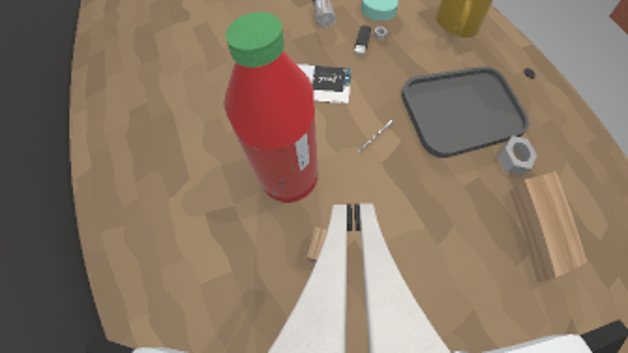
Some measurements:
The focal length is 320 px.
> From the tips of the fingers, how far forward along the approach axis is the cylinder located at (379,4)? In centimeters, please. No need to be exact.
33 centimeters.
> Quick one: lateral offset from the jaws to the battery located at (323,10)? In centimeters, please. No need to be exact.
Left 4 centimeters.
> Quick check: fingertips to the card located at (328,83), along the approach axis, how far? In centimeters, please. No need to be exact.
25 centimeters.
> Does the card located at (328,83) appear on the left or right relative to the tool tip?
Left.
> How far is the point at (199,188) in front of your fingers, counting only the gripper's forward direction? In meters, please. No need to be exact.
0.15 meters.
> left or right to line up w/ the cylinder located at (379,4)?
Right.
